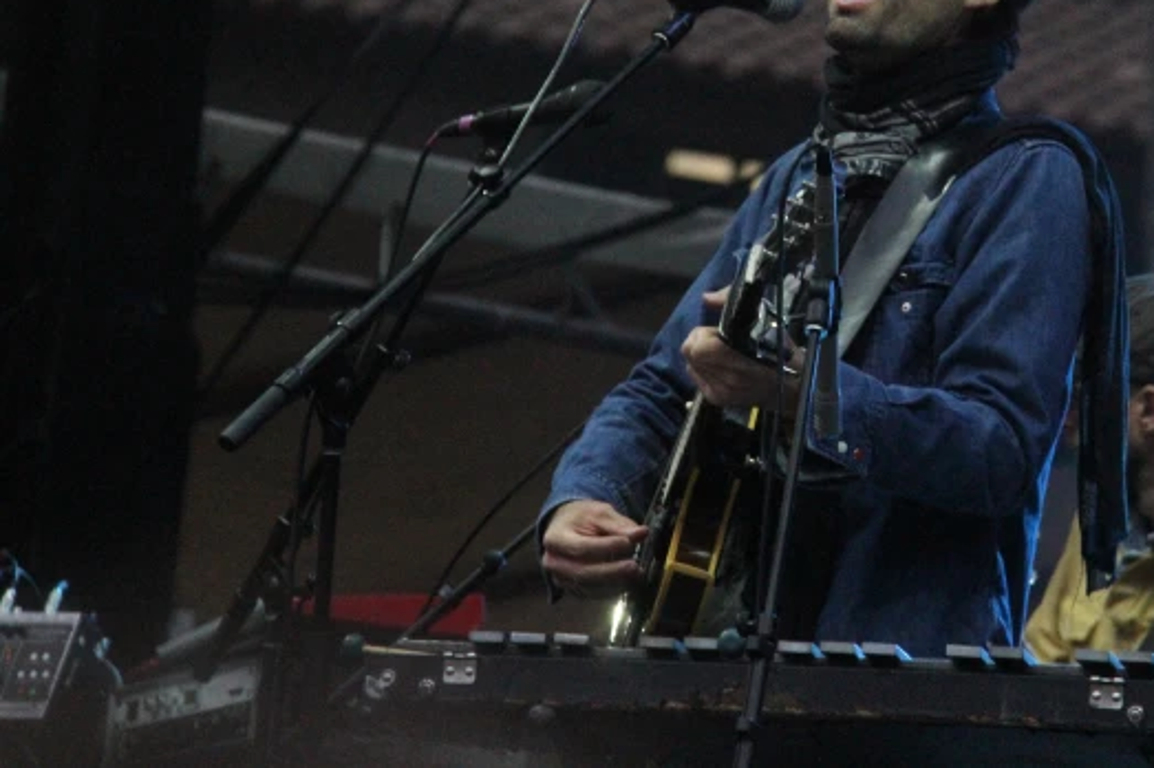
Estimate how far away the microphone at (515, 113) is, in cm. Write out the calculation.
Opposite edges: (433, 135), (603, 87)
Physical size across the view ~ 27.4 cm
Apparent size = sqrt((603 - 433)**2 + (135 - 87)**2) = 177 px
Focal length ~ 5150 px
Depth = focal length * physical size / apparent size = 5150 * 27.4 / 177 = 797.2 cm
